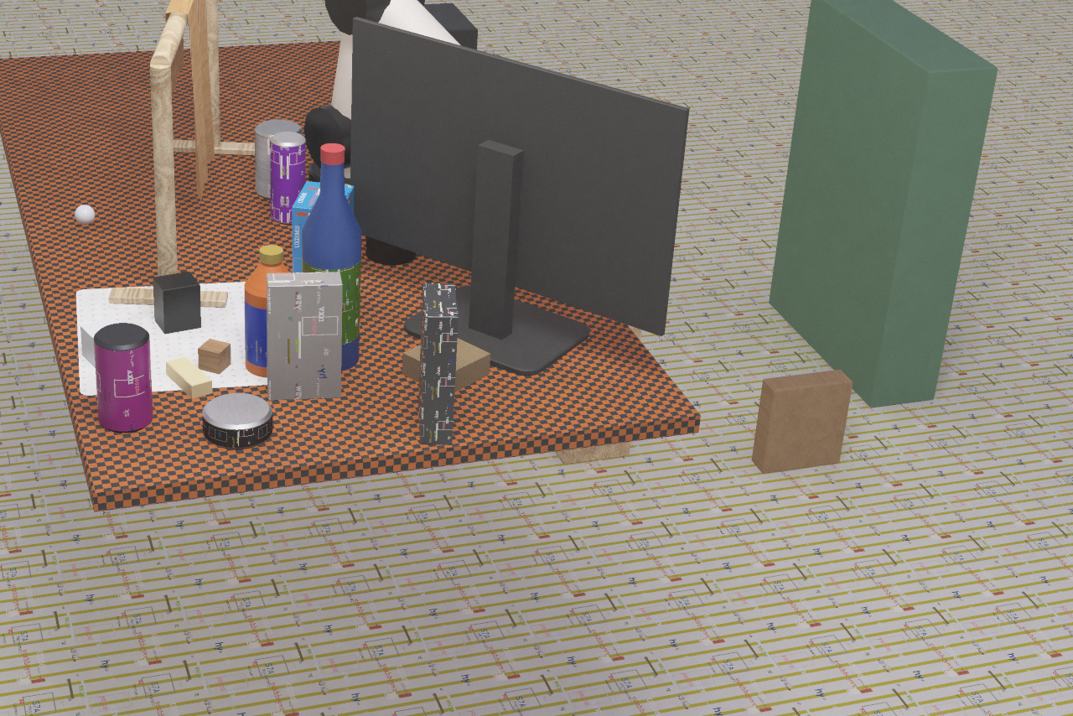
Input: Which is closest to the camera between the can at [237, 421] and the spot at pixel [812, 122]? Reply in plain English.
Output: Between the can at [237, 421] and the spot at pixel [812, 122], the one that comes first in depth is the can at [237, 421].
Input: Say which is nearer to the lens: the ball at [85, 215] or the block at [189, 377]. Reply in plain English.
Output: Of the ball at [85, 215] and the block at [189, 377], the one in front from the camera's view is the block.
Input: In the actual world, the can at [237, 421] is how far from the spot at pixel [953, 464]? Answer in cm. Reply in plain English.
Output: The direct distance between the can at [237, 421] and the spot at pixel [953, 464] works out to 211 cm.
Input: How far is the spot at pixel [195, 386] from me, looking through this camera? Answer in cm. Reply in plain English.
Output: The depth of the spot at pixel [195, 386] is 232 cm.
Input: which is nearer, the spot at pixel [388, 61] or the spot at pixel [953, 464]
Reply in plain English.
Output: Of the spot at pixel [388, 61] and the spot at pixel [953, 464], the shallower in depth is the spot at pixel [388, 61].
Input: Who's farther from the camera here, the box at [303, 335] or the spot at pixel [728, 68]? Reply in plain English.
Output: Measured from the camera, the farther of the box at [303, 335] and the spot at pixel [728, 68] is the spot at pixel [728, 68].
